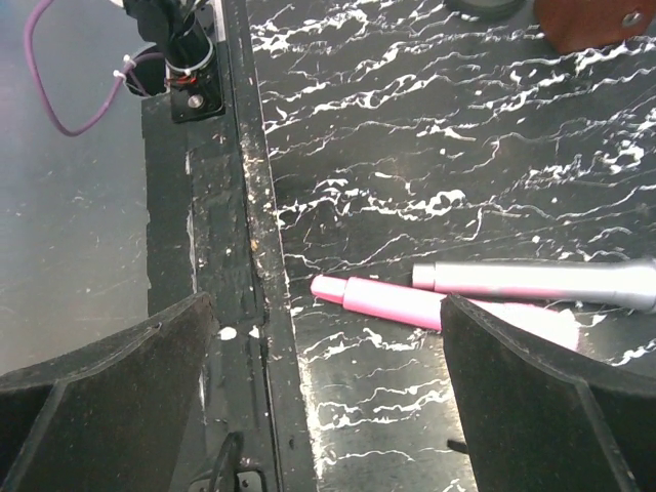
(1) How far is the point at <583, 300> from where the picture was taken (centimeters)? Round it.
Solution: 36 cm.
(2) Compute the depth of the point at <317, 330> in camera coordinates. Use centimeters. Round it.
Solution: 40 cm.
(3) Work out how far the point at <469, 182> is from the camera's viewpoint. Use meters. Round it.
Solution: 0.43 m.
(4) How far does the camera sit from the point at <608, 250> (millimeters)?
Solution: 387 mm.
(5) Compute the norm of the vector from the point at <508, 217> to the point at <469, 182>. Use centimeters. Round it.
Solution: 5 cm.
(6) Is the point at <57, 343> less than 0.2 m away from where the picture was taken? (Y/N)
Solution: N.
